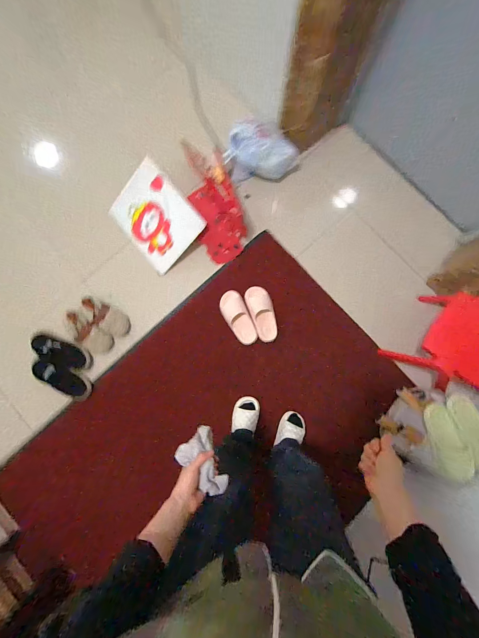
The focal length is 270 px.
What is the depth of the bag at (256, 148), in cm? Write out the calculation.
Edges: (223, 155), (298, 155)
Real size across the view ≈ 32.6 cm
Size in pixels = 298 - 223 = 75 px
Distance = focal length * real size / size in pixels = 270 * 32.6 / 75 = 117.4 cm
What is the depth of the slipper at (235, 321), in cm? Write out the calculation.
Edges: (226, 291), (250, 345)
Real size across the view ≈ 26.1 cm
Size in pixels = sqrt((250 - 226)^2 + (345 - 291)^2) = 59 px
Distance = focal length * real size / size in pixels = 270 * 26.1 / 59 = 119.4 cm
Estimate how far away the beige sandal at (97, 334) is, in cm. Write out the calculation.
Edges: (66, 315), (112, 349)
Real size across the view ≈ 25.1 cm
Size in pixels = sqrt((112 - 66)^2 + (349 - 315)^2) = 57 px
Distance = focal length * real size / size in pixels = 270 * 25.1 / 57 = 118.9 cm
